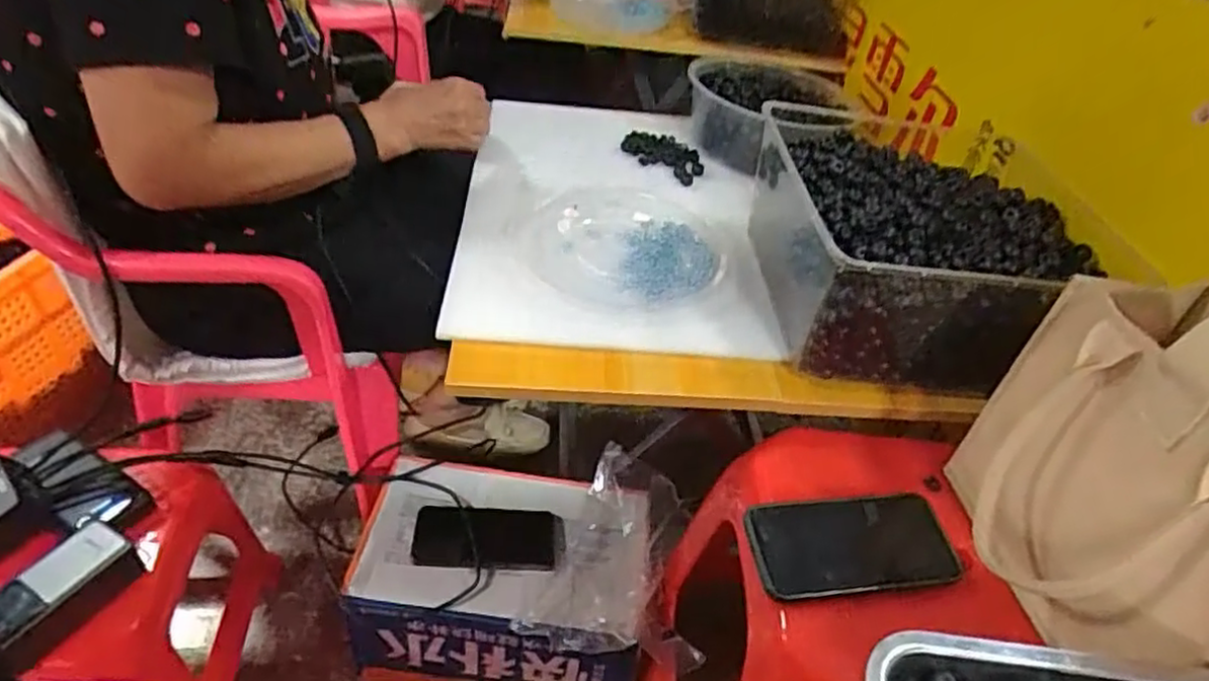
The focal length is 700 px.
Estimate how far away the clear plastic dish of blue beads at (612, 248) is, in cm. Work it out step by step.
Edge pixels: (523, 245), (724, 256)
Physical size: about 22.4 cm
Apparent size = sqrt((724 - 523)^2 + (256 - 245)^2) = 201 px
Depth = focal length * physical size / apparent size = 700 * 22.4 / 201 = 78.0 cm
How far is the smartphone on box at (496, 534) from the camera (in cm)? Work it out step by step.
Edge pixels: (412, 536), (562, 542)
Physical size: about 17.8 cm
Apparent size = sqrt((562 - 412)^2 + (542 - 536)^2) = 150 px
Depth = focal length * physical size / apparent size = 700 * 17.8 / 150 = 83.1 cm
